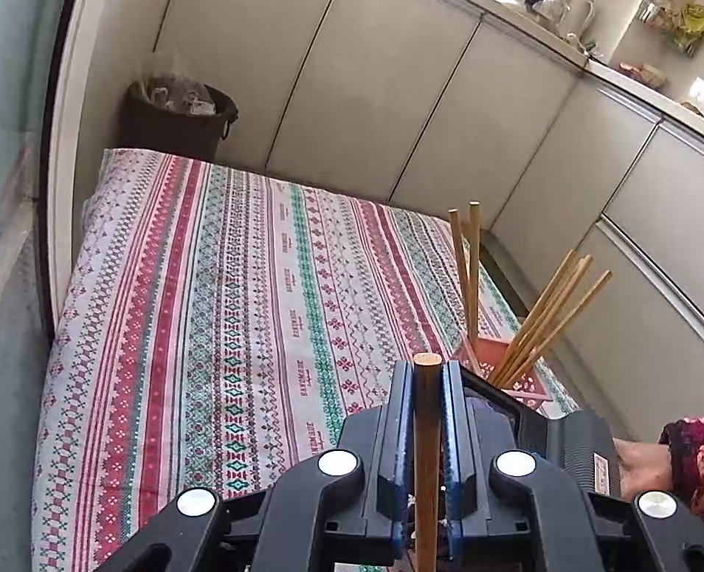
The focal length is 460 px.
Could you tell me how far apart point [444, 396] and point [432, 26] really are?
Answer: Approximately 47.1 inches
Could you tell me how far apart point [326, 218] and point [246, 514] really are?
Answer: Approximately 23.9 inches
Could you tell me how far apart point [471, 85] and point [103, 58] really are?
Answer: Approximately 38.2 inches
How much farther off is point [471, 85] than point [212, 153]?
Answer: Approximately 7.1 inches
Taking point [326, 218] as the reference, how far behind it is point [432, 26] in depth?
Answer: Approximately 15.1 inches
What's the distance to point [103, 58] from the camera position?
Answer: Approximately 24.1 inches
